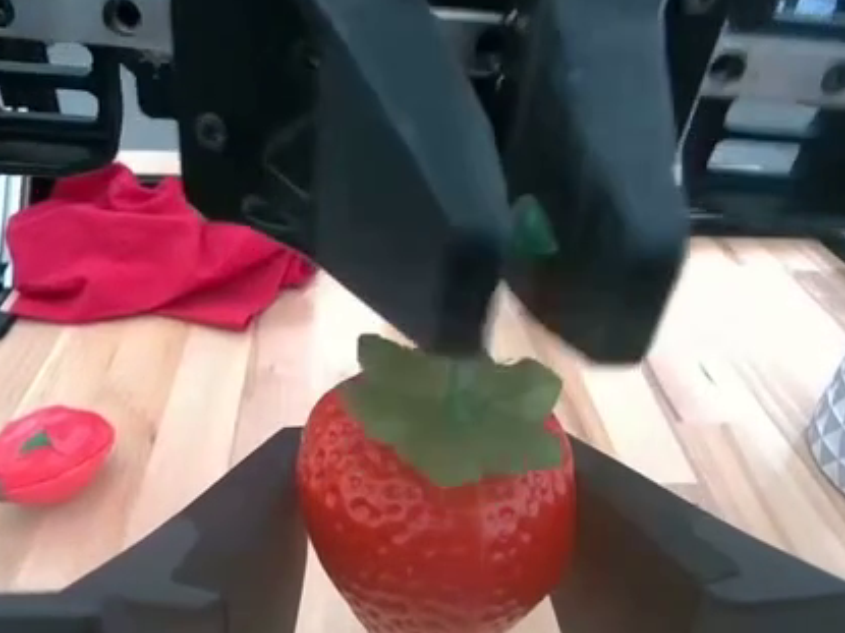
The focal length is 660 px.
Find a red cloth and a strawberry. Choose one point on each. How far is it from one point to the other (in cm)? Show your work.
Red cloth: pixel (117, 251), depth ≈ 51.0 cm
Strawberry: pixel (434, 456), depth ≈ 8.1 cm
Offset across the image ≈ 21.2 cm
Depth offset = 51.0 − 8.1 = 42.9 cm
Straight-line distance = √(offset across the image² + depth offset²) = √(21.2² + 42.9²) = 47.9 cm
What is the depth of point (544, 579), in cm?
8.4
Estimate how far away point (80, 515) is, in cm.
34.8
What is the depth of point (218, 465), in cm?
38.0
